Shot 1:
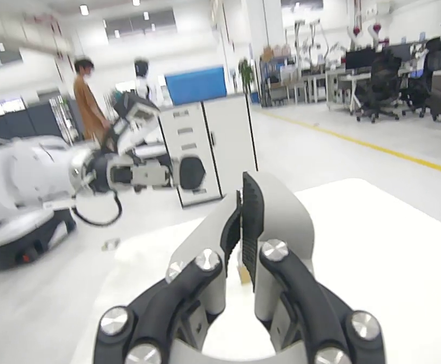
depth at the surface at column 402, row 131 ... 3.1 m.
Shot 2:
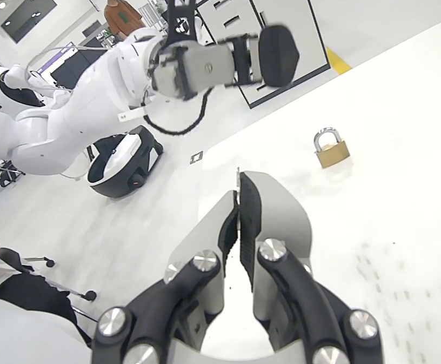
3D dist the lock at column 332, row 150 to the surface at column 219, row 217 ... 0.3 m.
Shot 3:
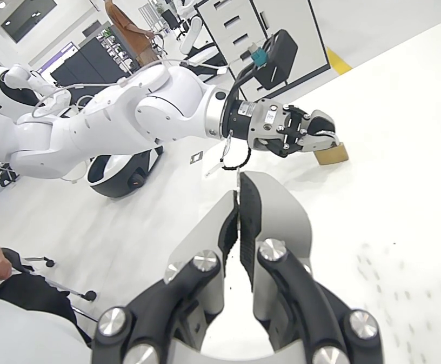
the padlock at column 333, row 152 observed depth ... 0.4 m.
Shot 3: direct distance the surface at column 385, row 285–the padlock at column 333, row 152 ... 0.2 m.
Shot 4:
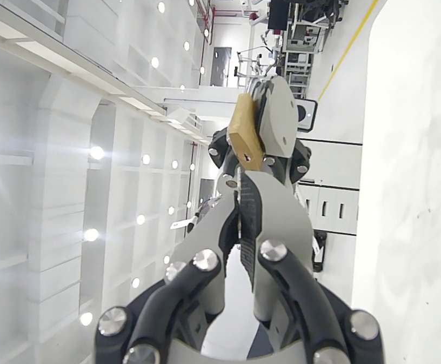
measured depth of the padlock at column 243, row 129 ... 0.2 m.
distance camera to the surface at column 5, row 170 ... 3.5 m.
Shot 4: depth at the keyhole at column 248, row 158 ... 0.2 m.
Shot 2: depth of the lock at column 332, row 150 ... 0.4 m.
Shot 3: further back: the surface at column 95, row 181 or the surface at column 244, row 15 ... The surface at column 95, row 181.
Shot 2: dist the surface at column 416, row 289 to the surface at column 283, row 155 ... 0.3 m.
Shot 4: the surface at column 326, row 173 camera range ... 1.9 m.
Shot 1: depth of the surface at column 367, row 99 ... 4.1 m.
